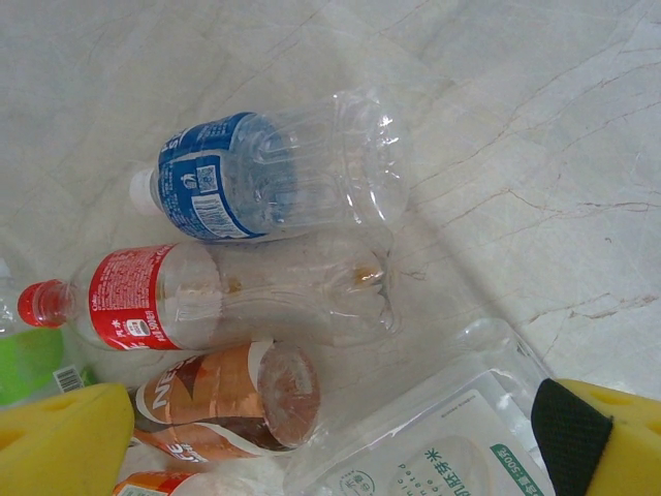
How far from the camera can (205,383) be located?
0.691 ft

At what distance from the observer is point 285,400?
208 mm

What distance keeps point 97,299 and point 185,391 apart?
6.9 cm

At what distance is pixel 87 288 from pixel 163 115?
12.3 centimetres

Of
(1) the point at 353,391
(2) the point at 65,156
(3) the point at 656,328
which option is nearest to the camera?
(3) the point at 656,328

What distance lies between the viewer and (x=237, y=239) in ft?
0.70

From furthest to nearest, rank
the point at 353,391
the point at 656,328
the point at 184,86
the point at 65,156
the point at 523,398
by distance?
the point at 65,156 > the point at 184,86 > the point at 353,391 > the point at 656,328 > the point at 523,398

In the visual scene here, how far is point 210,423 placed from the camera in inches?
7.93

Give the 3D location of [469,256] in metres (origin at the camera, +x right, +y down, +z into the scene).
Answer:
(0.077, 0.004, 0.218)

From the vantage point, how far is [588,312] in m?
0.20

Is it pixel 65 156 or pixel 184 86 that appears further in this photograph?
pixel 65 156

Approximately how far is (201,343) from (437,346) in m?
0.13

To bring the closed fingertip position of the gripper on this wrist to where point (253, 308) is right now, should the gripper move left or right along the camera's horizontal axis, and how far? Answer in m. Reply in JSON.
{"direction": "left", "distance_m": 0.038}

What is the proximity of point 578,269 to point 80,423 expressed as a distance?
0.22 metres

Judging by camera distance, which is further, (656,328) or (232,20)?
(232,20)

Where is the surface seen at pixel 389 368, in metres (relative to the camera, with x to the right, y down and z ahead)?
(0.037, 0.069, 0.235)

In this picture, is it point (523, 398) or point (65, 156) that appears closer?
point (523, 398)

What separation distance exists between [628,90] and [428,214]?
10.9 centimetres

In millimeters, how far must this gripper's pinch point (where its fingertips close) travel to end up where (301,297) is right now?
105

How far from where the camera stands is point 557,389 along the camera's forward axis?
0.08 meters

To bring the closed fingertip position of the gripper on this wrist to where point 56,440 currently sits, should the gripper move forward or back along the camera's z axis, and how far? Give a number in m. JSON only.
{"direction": "back", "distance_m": 0.024}

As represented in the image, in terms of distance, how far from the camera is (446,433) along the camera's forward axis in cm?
17.6

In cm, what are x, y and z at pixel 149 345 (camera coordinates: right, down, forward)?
(-9.8, 5.4, 22.4)

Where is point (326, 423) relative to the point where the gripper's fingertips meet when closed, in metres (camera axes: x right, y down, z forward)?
(-0.001, 0.070, 0.152)

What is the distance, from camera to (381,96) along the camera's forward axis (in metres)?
0.23

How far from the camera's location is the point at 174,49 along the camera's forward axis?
0.870 ft

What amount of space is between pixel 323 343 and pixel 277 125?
0.350 ft
